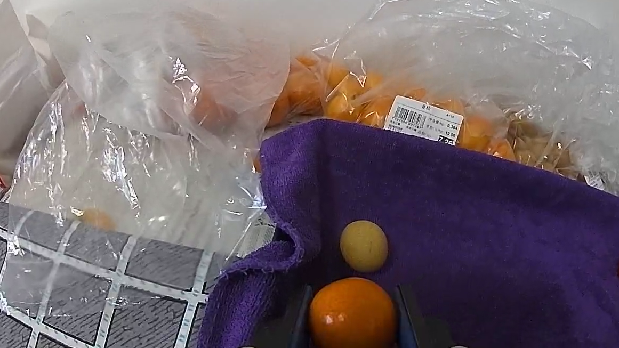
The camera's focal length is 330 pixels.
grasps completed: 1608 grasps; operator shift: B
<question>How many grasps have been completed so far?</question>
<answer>1608 grasps</answer>
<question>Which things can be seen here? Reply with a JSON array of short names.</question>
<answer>["orange fruit", "small round tan object", "purple towel", "clear plastic bags", "bagged orange fruit", "white barcode label", "grey checked cloth", "black gripper jaws"]</answer>
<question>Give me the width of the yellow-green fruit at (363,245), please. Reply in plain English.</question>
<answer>The yellow-green fruit at (363,245): about 0.023 m.</answer>
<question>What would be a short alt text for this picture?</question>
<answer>Gripper holding an orange fruit over a purple towel</answer>
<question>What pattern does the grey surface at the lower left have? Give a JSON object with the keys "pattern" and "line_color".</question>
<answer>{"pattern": "grid of crossing lines", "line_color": "white"}</answer>
